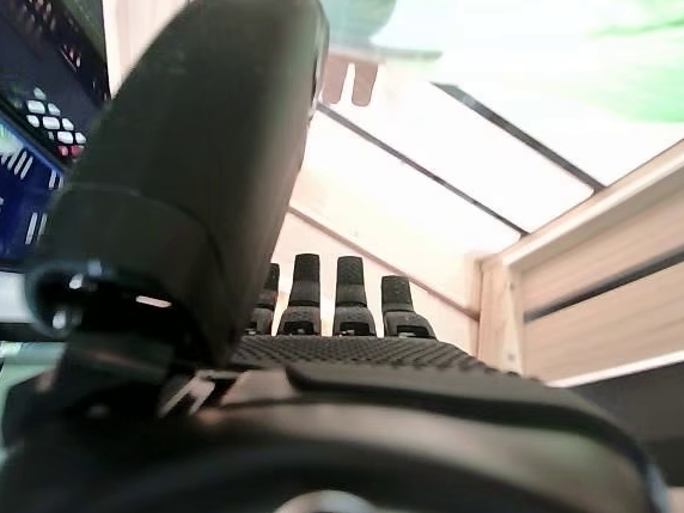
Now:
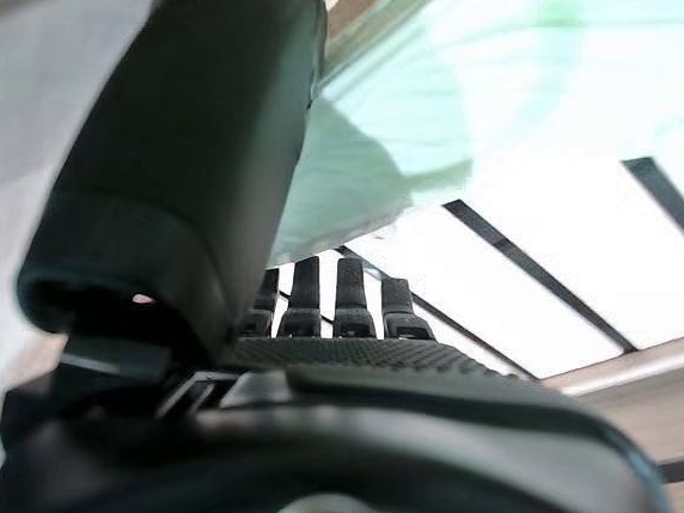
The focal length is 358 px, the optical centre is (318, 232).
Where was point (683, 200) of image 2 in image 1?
out of view
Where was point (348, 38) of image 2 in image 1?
out of view
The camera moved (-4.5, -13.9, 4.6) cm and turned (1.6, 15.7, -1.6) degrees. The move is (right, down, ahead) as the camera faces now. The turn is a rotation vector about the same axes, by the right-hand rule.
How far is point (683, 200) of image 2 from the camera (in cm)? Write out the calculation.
In image 1: out of view, so can't triangulate
Estimated depth ≈ 17.0 cm
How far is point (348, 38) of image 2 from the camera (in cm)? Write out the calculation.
In image 1: out of view, so can't triangulate
Estimated depth ≈ 12.4 cm
